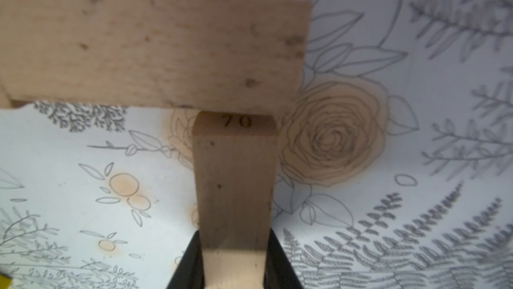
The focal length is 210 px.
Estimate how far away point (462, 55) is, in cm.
6.0
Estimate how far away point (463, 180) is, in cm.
7.9
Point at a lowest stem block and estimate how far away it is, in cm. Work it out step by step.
Pixel: (227, 220)
Endpoints: (197, 202), (271, 204)
Span in pixels = √((271 - 197)² + (204 - 202)²) = 74 px
Physical span ≈ 2.5 cm
Distance from the camera = focal length × physical span / span in pixels = 210 × 2.5 / 74 = 7.1 cm
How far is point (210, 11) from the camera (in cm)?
4.6
